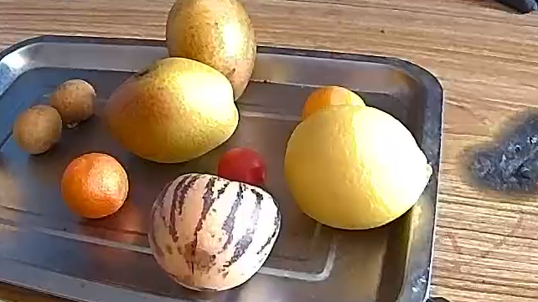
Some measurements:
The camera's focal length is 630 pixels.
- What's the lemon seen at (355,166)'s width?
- 2.3 inches
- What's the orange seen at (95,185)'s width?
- 1.3 inches
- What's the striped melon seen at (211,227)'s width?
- 1.9 inches
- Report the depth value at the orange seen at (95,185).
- 11.8 inches
